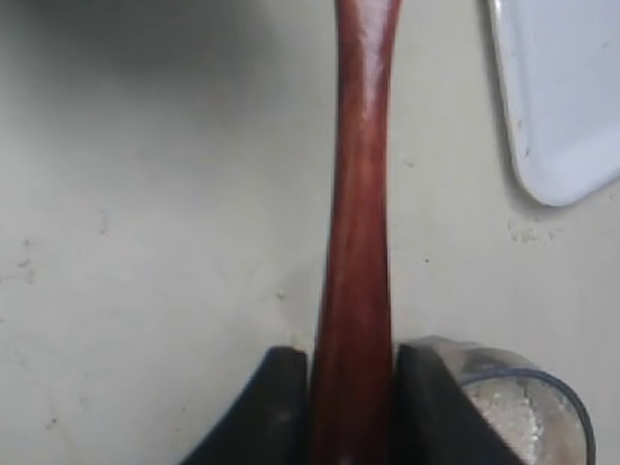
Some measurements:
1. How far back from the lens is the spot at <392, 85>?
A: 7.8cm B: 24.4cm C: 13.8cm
B
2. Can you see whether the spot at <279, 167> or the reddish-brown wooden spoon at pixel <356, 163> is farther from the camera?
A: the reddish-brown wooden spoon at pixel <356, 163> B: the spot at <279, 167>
B
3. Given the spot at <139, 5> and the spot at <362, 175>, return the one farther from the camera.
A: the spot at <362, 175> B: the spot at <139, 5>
B
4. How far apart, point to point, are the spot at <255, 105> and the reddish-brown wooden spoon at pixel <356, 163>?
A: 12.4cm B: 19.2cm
A
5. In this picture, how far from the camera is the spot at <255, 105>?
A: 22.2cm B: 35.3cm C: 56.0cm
A
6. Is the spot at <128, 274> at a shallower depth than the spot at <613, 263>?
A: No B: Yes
B
